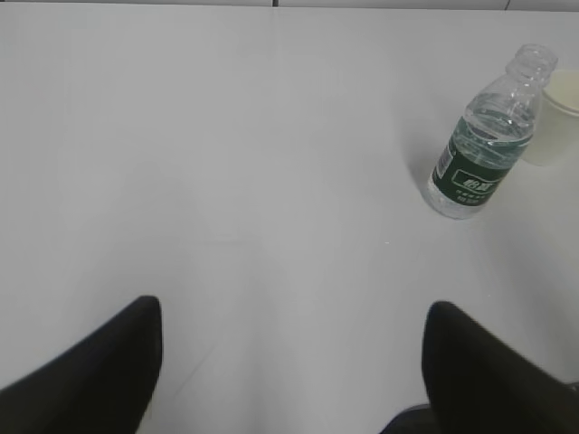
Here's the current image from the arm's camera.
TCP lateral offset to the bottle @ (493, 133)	Right 16 cm.
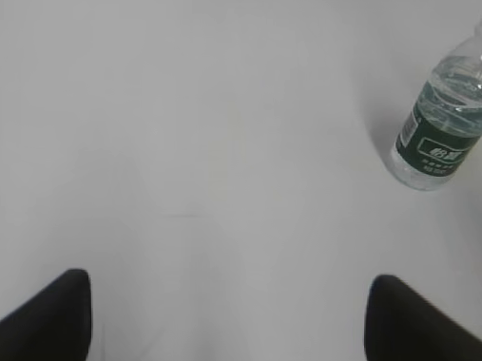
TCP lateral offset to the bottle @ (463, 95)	Right 17 cm.
